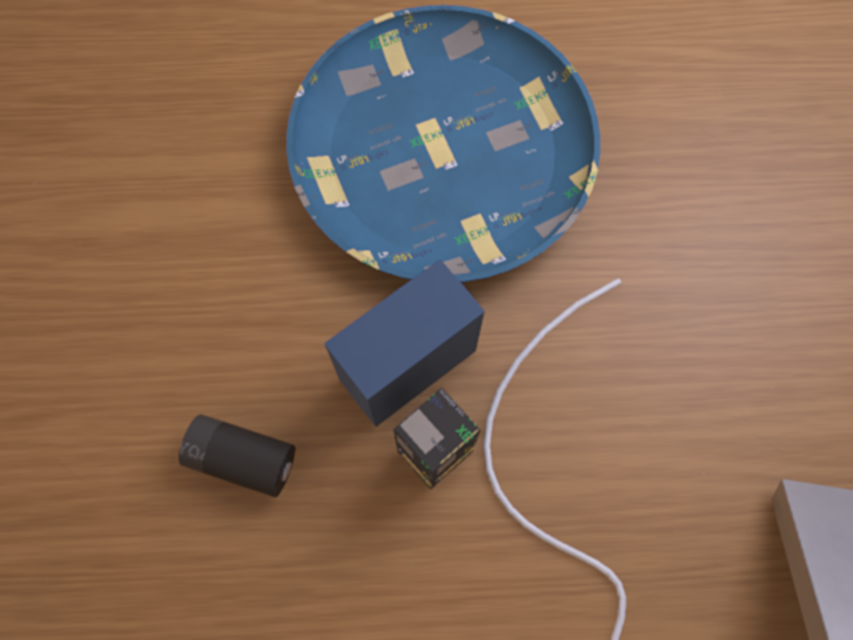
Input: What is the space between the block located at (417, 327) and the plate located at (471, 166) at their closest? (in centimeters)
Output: 0.8
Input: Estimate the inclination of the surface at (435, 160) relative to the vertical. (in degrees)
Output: 90
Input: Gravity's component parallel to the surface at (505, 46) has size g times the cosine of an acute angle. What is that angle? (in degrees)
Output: 55
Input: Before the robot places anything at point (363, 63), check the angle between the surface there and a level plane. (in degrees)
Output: 30
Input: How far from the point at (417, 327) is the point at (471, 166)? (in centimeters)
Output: 16.5
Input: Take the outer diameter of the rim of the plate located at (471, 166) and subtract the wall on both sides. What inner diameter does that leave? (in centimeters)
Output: 20.4
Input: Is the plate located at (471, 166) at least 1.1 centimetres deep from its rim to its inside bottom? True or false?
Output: true
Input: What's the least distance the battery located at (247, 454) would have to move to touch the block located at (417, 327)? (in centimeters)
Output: 4.6
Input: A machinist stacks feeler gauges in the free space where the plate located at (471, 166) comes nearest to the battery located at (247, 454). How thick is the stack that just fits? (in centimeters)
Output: 12.2
